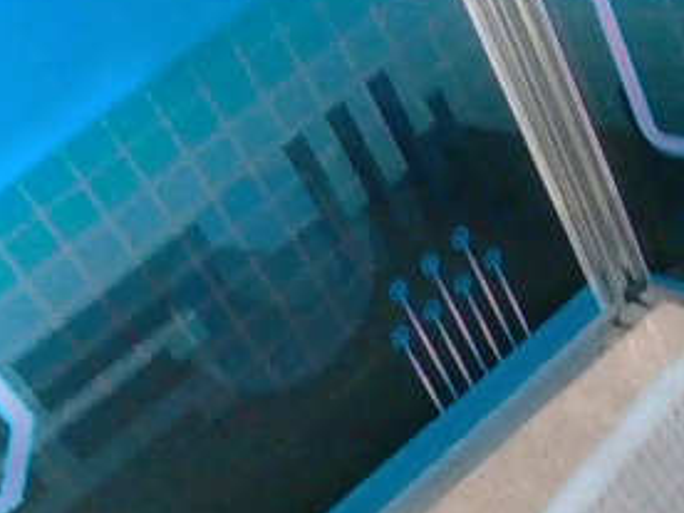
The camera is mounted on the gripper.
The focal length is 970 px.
The surface at <635, 125> has a depth from the camera of 0.82 metres.
Comparing how far the surface at <630, 343> and the surface at <667, 63> are from the camera, the nearer is the surface at <667, 63>.
Of the surface at <491, 157> and the surface at <23, 353>, the more distant from the viewpoint is the surface at <491, 157>.
The distance from the camera to the surface at <281, 209> comes out to 0.76 metres.
The distance separating the surface at <23, 353> and the surface at <635, 125> is roughly 0.51 metres.
